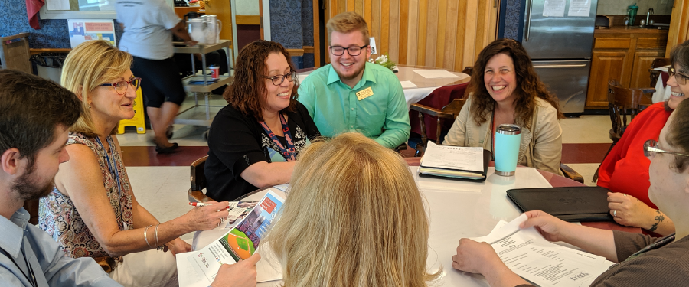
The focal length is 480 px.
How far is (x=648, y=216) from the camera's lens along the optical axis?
147 centimetres

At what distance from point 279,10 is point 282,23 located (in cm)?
15

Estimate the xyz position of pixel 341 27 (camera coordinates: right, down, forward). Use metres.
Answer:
(-0.02, -0.64, 2.68)

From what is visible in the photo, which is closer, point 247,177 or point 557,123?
point 247,177

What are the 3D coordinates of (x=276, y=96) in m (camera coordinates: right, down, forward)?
(-0.28, -0.20, 2.03)

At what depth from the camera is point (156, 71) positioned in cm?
459

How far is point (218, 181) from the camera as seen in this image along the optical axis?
2.01 metres

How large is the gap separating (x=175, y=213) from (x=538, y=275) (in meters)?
2.72

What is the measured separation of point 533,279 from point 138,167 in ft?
12.6

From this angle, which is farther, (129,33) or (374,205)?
(129,33)

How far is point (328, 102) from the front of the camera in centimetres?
278

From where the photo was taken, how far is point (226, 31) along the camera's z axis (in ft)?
23.6

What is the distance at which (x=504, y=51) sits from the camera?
2311 millimetres

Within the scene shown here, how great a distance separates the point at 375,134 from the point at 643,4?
18.1 feet

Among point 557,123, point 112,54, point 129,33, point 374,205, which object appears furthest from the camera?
point 129,33

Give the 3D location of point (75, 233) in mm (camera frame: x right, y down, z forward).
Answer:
(-871, 292, 1566)

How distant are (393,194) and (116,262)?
4.22ft

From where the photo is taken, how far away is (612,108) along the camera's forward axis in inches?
130

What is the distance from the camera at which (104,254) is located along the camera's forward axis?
1.66 metres

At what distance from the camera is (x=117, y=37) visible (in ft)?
19.2

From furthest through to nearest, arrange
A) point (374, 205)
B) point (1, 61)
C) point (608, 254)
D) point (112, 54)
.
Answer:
point (1, 61) > point (112, 54) > point (608, 254) > point (374, 205)

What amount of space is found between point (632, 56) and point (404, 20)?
9.45 feet

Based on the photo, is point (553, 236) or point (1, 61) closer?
point (553, 236)
